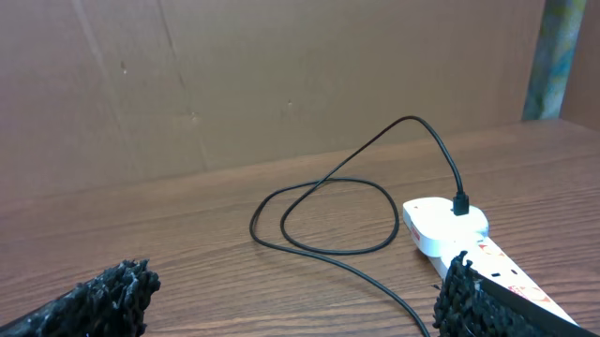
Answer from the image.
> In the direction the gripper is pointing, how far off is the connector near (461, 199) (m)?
The connector near (461, 199): 0.185 metres.
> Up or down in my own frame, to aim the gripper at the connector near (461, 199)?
Go down.
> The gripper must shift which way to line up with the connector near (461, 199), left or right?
The connector near (461, 199)? right.
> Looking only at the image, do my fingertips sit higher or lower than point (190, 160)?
In the image, the fingertips appear lower than point (190, 160).
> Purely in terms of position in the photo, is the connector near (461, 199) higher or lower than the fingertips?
The connector near (461, 199) is higher in the photo.
